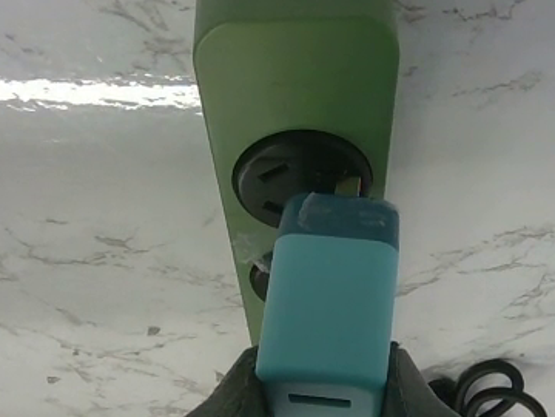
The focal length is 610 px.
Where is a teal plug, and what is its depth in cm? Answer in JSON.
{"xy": [322, 355], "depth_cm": 11.6}
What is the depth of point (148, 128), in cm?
18.2
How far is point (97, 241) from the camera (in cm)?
22.8
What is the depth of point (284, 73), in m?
0.132
